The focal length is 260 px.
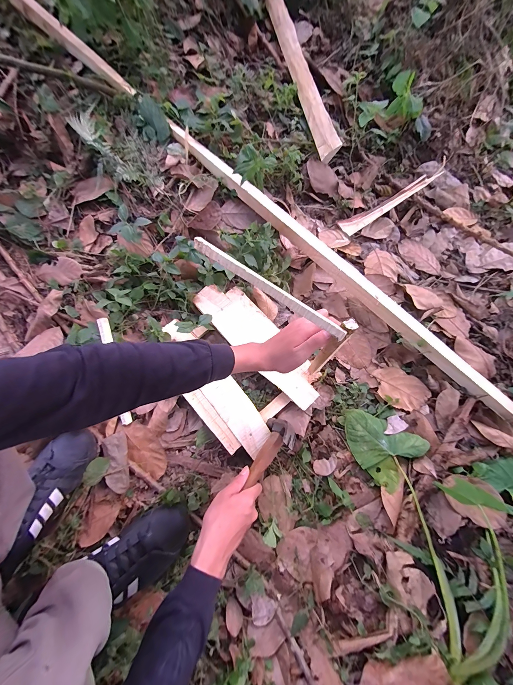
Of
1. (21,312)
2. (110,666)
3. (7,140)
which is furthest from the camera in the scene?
(7,140)

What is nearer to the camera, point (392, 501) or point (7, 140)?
point (392, 501)

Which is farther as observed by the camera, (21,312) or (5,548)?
(21,312)

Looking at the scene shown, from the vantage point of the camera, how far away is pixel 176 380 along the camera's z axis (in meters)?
0.342

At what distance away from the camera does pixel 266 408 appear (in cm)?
56.4

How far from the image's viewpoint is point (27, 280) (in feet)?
1.965

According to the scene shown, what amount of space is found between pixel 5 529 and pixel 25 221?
631mm

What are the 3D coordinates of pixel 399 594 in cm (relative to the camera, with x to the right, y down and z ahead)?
(22.5, 39.7, 40.7)

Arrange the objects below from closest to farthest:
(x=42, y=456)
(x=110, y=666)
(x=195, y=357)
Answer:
(x=195, y=357), (x=110, y=666), (x=42, y=456)

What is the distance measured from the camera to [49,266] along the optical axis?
1.970 ft

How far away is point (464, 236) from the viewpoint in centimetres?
68.6

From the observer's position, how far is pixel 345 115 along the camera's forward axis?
0.741 m

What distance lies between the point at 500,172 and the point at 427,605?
105.3cm

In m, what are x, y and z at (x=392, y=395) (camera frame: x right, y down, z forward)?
(0.294, 0.114, 0.558)

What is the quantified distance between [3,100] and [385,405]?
1.228 meters

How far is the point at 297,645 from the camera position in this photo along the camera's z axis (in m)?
0.404

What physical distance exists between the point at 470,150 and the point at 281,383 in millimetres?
896

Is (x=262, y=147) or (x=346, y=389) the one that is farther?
(x=262, y=147)

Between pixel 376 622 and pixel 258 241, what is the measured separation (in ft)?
2.340

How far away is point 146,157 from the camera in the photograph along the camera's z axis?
25.62 inches

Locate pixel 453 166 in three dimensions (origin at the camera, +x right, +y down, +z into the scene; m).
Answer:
(0.567, -0.505, 0.743)

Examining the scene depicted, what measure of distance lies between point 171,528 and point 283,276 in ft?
1.907

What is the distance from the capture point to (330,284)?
25.97 inches
